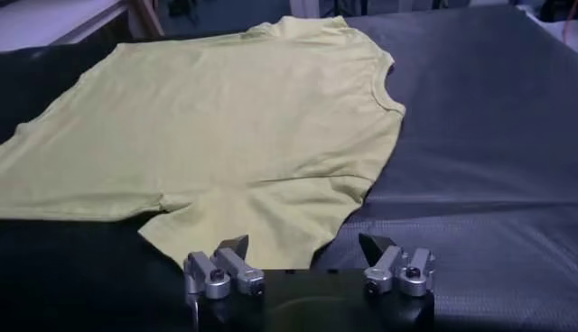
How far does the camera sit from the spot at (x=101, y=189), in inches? 13.9
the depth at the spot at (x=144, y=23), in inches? 49.1
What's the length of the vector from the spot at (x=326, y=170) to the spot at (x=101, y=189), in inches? 10.5
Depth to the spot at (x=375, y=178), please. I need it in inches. 12.0
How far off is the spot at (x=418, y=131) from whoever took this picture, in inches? 13.7
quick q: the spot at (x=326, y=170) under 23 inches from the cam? yes
